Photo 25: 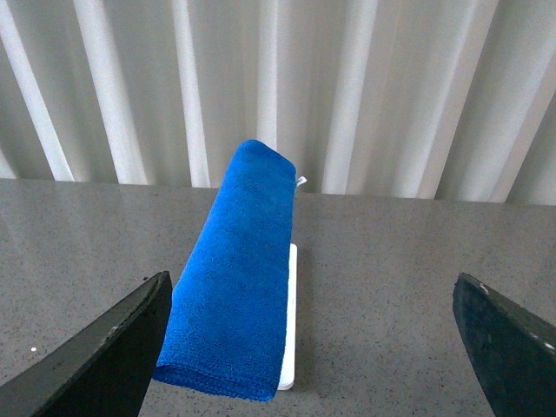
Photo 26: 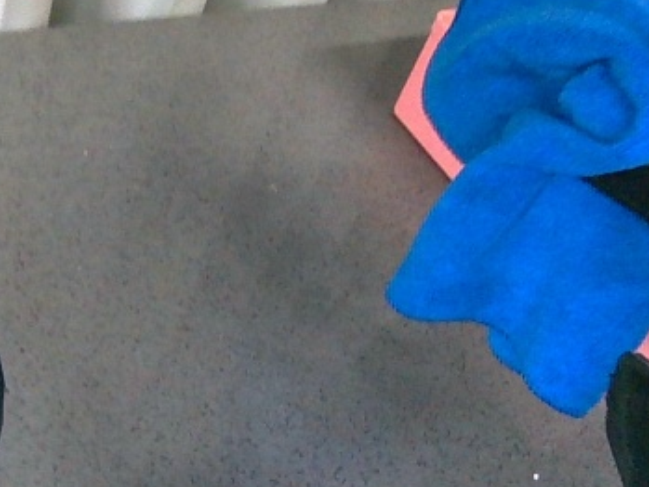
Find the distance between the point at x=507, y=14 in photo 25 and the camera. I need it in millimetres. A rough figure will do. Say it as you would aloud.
five hundred sixty-five millimetres
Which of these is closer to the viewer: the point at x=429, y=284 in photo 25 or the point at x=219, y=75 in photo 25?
the point at x=429, y=284 in photo 25
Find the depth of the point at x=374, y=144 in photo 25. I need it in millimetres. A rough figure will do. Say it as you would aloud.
six hundred seventy-nine millimetres
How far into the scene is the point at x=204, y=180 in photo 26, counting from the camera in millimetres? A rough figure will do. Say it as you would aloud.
five hundred thirty-three millimetres
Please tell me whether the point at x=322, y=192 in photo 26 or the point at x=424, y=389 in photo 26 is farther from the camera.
the point at x=322, y=192 in photo 26
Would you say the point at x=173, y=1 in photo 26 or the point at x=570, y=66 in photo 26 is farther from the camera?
the point at x=173, y=1 in photo 26
